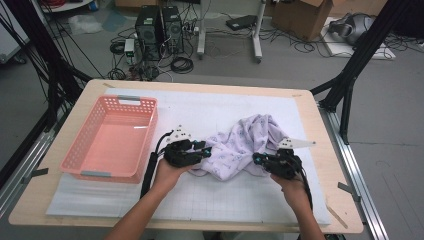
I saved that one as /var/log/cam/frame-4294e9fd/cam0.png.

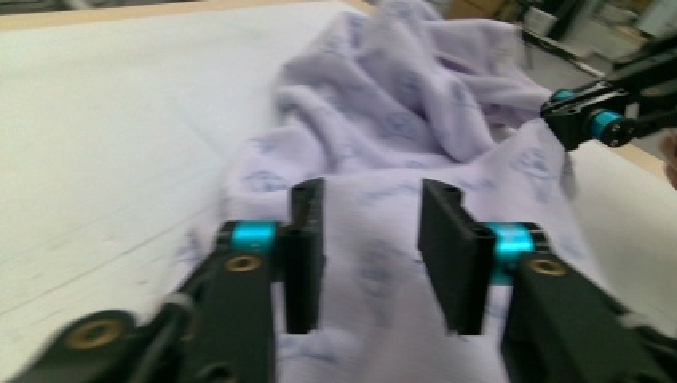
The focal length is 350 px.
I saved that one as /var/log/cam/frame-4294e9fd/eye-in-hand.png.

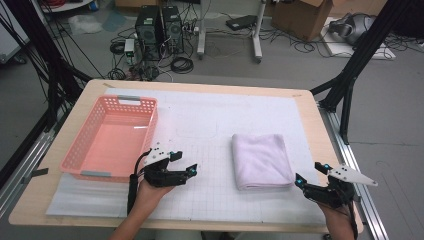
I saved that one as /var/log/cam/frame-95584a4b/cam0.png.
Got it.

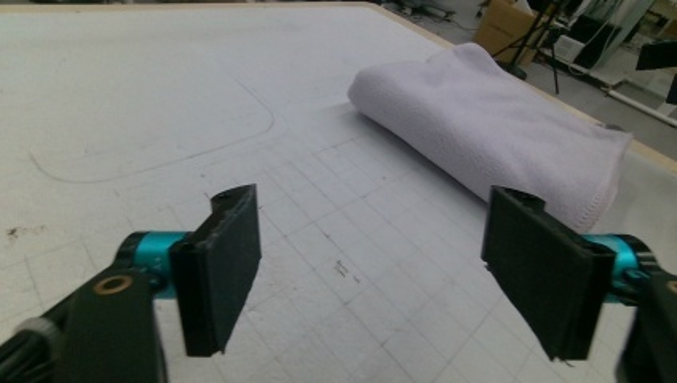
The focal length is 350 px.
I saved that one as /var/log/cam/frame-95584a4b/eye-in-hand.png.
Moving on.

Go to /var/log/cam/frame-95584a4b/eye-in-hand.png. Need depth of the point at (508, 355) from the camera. 16.2 centimeters
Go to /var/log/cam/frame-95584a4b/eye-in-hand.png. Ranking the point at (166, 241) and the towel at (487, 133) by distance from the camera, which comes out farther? the towel at (487, 133)
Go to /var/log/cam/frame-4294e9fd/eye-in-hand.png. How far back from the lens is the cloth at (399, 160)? 24.1 centimeters
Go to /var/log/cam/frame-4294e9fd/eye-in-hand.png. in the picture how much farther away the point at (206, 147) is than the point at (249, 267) 15.5 centimeters
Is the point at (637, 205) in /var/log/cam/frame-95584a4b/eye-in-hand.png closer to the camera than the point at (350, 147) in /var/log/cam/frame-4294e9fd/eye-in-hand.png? no
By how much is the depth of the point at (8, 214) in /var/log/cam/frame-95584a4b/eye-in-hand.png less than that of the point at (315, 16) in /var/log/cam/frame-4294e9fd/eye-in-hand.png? 27.1 centimeters
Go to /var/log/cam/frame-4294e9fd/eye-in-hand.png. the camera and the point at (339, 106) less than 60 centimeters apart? yes
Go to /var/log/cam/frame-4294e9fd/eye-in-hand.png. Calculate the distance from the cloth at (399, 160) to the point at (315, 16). 27.8 centimeters
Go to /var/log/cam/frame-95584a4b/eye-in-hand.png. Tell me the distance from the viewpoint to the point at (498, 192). 9.6 centimeters
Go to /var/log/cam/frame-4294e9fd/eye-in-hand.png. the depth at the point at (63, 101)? 21.9 centimeters
